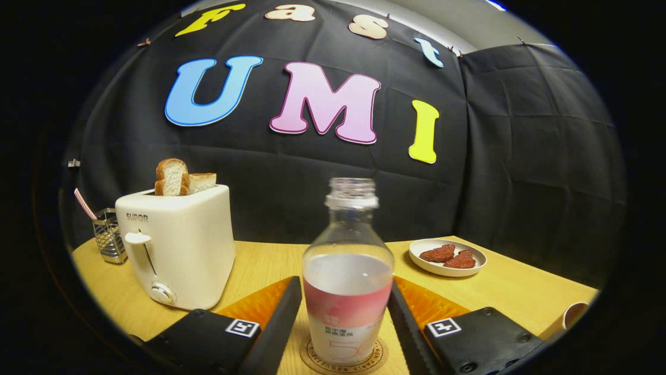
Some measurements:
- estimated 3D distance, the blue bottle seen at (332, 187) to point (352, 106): not in frame
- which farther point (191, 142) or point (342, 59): point (342, 59)
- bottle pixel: (347, 275)
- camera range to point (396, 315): 9.4 cm
